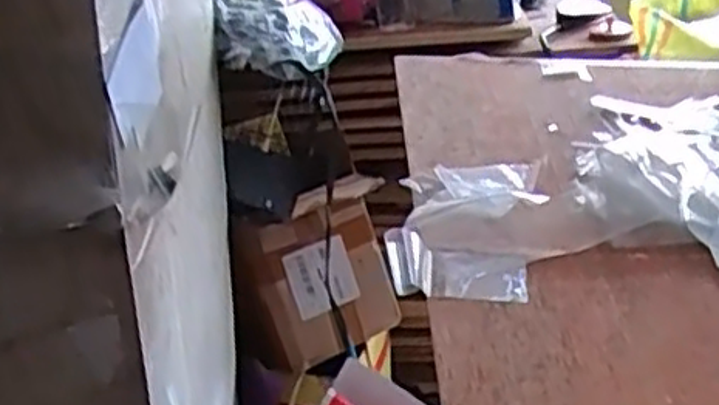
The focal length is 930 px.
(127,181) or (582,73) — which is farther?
(582,73)

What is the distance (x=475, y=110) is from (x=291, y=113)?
0.674 m

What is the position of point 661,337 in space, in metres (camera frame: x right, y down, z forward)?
(0.170, 0.076, 0.506)

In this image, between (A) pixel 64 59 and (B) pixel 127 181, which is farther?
(B) pixel 127 181

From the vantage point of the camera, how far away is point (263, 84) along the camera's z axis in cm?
149.6

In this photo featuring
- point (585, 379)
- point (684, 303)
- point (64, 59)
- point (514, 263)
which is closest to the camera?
point (585, 379)

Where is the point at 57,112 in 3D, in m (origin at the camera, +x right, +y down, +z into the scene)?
(-0.209, -0.062, 0.690)

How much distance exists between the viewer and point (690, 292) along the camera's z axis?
1.806ft

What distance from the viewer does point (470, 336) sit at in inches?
19.99

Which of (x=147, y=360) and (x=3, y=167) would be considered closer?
(x=3, y=167)

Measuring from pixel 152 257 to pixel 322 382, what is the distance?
0.637 m

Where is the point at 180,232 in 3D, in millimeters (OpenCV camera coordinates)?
(-171, 30, 933)

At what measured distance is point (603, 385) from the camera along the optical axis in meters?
0.469

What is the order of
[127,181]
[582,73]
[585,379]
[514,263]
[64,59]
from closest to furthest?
[585,379] → [514,263] → [64,59] → [127,181] → [582,73]

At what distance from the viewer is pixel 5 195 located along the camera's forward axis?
0.714 meters

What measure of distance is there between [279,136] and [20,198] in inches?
26.92

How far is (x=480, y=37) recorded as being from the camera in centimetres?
147.2

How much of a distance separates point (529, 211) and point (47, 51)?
34.8 centimetres

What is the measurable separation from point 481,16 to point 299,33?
44.7 centimetres

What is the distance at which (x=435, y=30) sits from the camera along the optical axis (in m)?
1.483

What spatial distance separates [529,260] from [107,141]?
0.321 metres

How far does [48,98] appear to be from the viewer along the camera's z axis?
2.253 feet

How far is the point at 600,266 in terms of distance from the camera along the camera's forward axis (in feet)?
1.901
